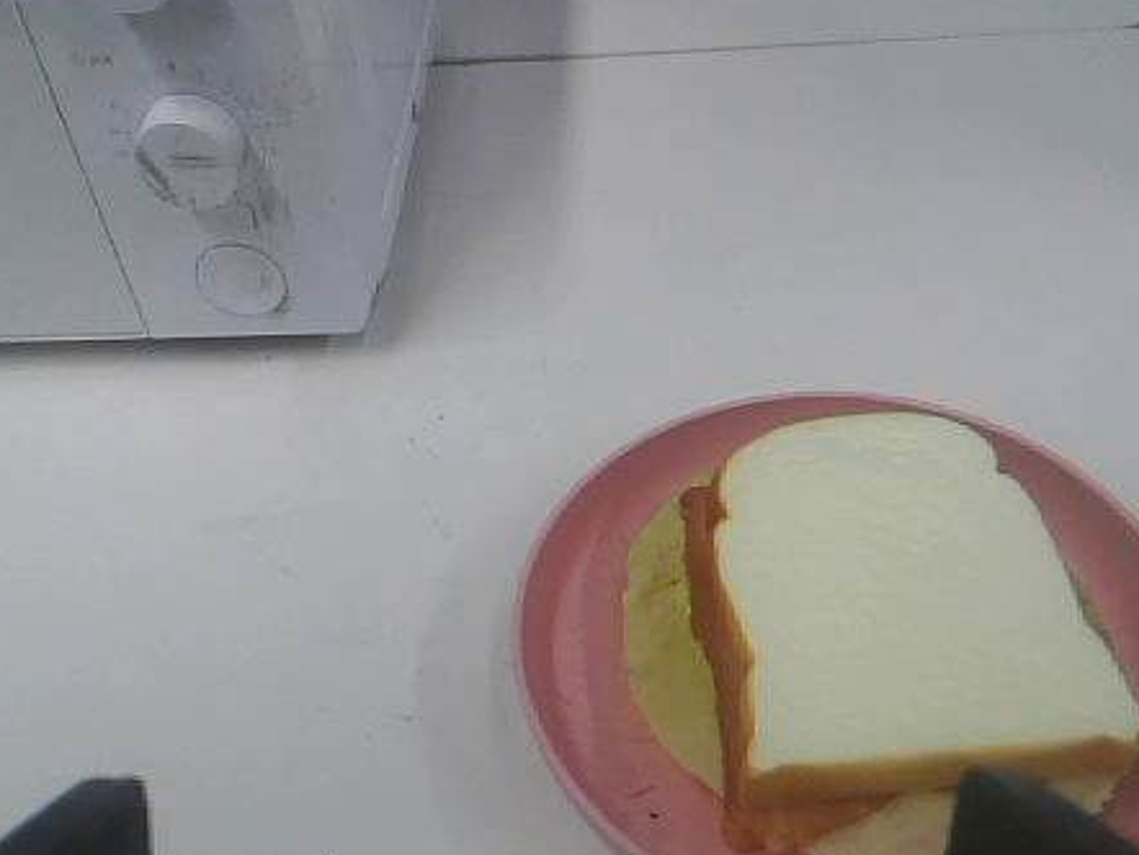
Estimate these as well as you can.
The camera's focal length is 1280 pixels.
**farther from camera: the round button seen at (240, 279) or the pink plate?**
The round button sits farther back.

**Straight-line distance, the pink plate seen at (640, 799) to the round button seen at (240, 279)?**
It's about 0.263 m.

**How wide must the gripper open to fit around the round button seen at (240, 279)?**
About 0.035 m.

